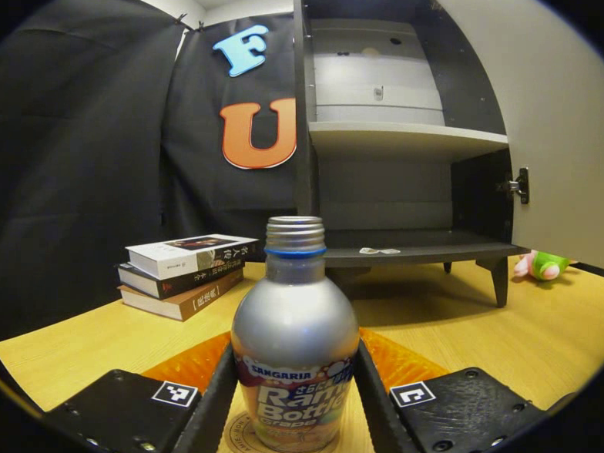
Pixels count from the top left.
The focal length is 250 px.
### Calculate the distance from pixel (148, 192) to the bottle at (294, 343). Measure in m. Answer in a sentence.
Pixel (148, 192) and the bottle at (294, 343) are 0.890m apart.

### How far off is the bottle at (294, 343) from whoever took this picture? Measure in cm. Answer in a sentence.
From where the picture was taken, the bottle at (294, 343) is about 8.8cm away.

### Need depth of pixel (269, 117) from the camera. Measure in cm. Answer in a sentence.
Pixel (269, 117) has a depth from the camera of 77.7cm.

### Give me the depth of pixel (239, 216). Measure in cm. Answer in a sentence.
From the viewpoint of this photo, pixel (239, 216) is 80.8cm away.

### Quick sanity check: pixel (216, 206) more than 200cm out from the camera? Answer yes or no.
No

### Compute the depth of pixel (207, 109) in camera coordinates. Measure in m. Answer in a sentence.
From the lens, pixel (207, 109) is about 0.797m away.

